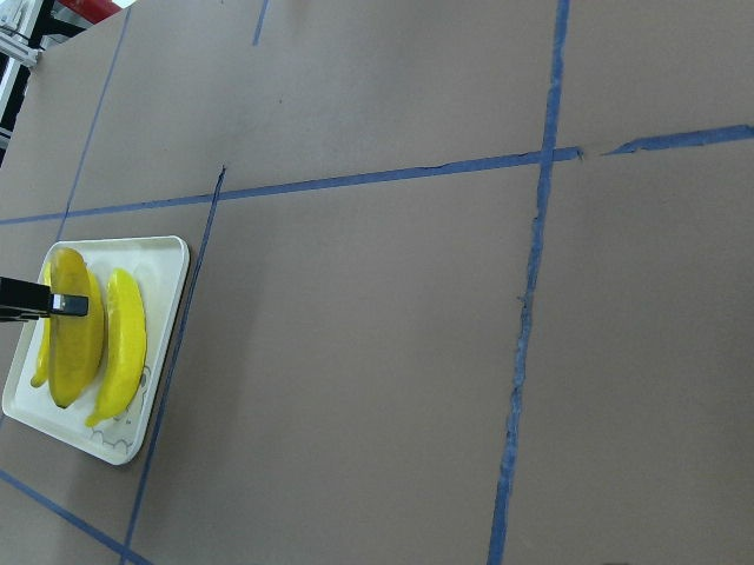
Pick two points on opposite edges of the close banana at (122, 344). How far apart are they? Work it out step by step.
Real span ≈ 16.6 cm
Opposite edges: (111, 416), (133, 279)
Span in pixels = sqrt((133 - 111)^2 + (416 - 279)^2) = 139 px
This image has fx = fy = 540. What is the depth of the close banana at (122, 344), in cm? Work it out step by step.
Depth = focal length * real span / span in pixels = 540 * 16.6 / 139 = 64.5 cm
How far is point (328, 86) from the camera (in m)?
0.58
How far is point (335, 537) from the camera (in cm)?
42.1
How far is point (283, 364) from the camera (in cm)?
50.6
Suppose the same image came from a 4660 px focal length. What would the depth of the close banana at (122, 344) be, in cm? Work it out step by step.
Depth = focal length * real span / span in pixels = 4660 * 16.6 / 139 = 556.5 cm
